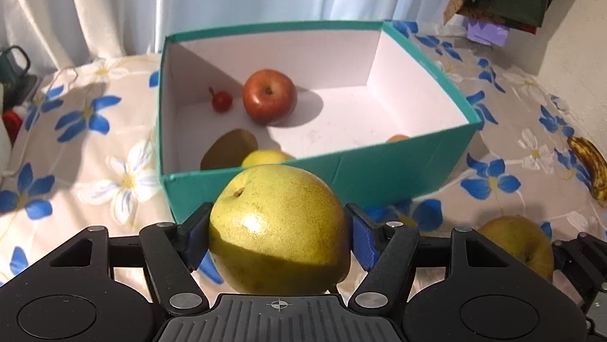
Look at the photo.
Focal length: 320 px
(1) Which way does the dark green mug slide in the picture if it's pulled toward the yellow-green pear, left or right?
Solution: right
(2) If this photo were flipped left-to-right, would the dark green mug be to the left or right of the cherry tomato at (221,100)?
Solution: right
